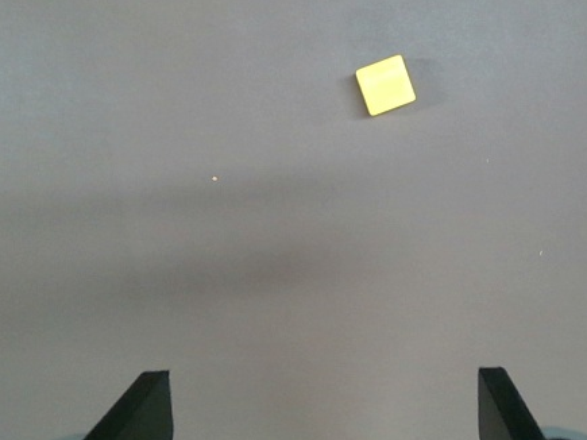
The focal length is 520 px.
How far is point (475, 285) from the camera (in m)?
0.620
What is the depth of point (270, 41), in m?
0.567
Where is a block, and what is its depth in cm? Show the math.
Pixel: (385, 81)
Endpoints: (377, 62), (394, 109)
Size in the image = √((394 − 377)² + (109 − 62)²) = 50 px
Physical size ≈ 5.1 cm
Distance from the camera = focal length × physical size / size in the image = 520 × 5.1 / 50 = 53.0 cm
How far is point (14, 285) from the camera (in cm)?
61.3
